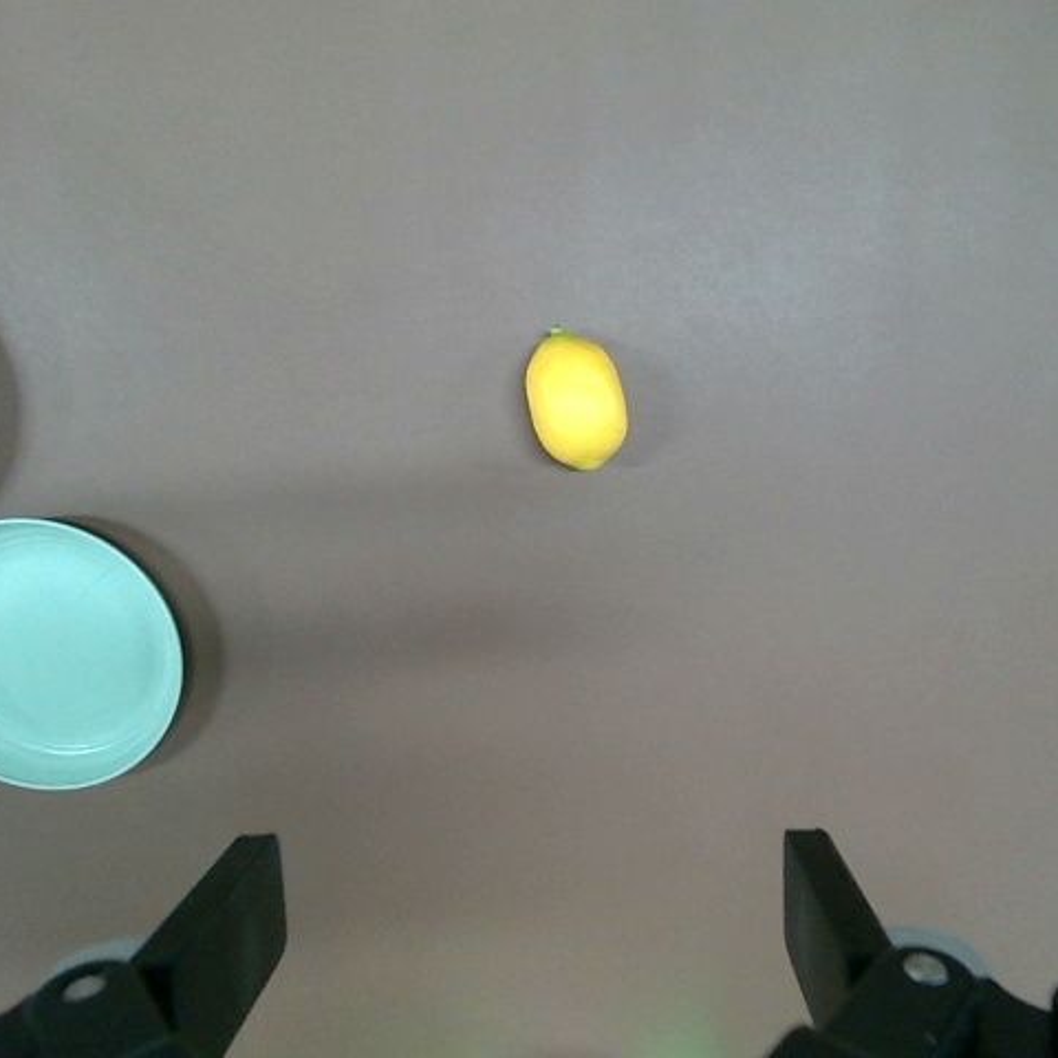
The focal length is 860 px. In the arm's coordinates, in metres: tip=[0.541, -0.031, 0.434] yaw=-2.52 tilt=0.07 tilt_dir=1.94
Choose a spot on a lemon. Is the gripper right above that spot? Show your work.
Lemon: at (574, 384)
Going straight down, the gripper lands at: (581, 501)
Error right in the picture: about -0.002 m
Error up in the picture: about 0.081 m
Picture right, in the arm's axes = (cos(yaw), sin(yaw)) = (cos(-2.52), sin(-2.52)) = (-0.813, -0.582)
Picture up, in the arm's axes = (-sin(yaw), cos(yaw)) = (0.582, -0.813)
Move = error right * picture right + error up * picture up = -0.002 * (-0.813, -0.582) + 0.081 * (0.582, -0.813) = (0.049, -0.065) m
Target = tip + move = (0.541, -0.031) + (0.049, -0.065) = (0.590, -0.096) m
Distance to move = sqrt(0.049^2 + (-0.065)^2) = 0.081 m
Lined up (within 0.02 m)? 0.081 >= 0.02, so no
